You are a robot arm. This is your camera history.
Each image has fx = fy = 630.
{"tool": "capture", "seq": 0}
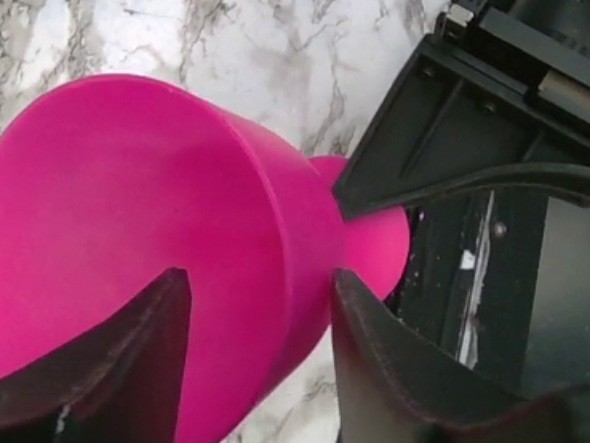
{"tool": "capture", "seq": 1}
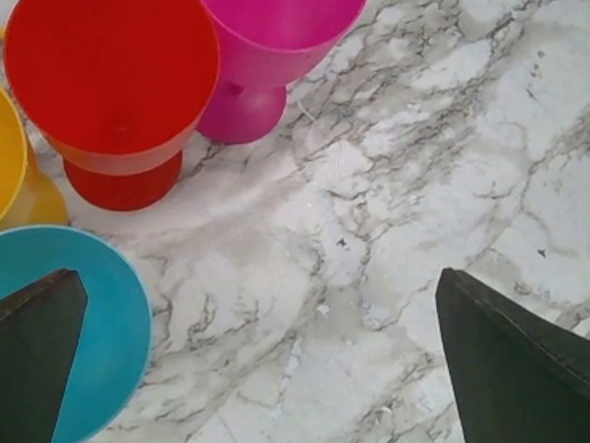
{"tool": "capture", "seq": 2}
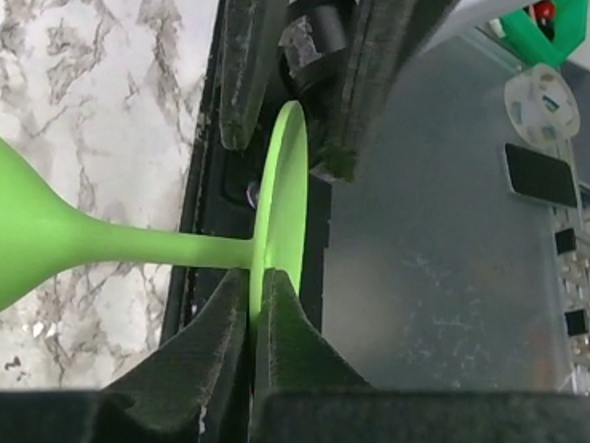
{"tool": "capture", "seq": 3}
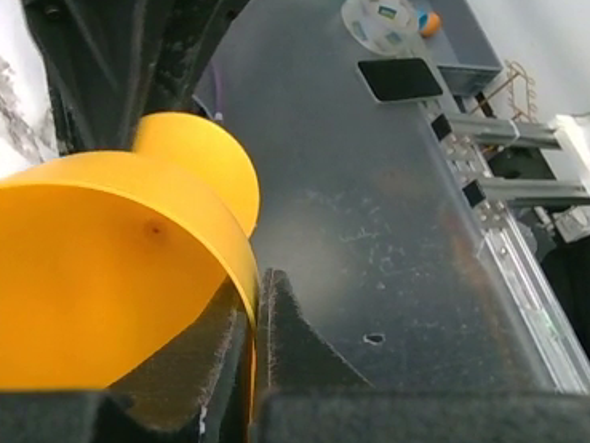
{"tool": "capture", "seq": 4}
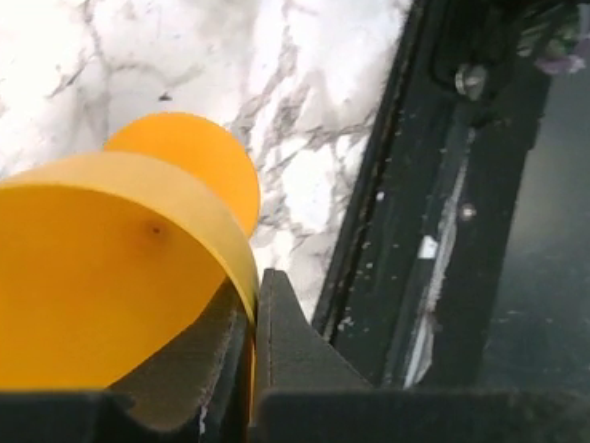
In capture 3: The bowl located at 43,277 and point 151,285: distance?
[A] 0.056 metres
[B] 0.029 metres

B

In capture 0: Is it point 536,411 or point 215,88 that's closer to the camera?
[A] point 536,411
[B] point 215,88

A

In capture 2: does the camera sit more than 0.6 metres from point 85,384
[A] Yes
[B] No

B

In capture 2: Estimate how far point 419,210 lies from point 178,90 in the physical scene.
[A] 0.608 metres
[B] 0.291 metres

B

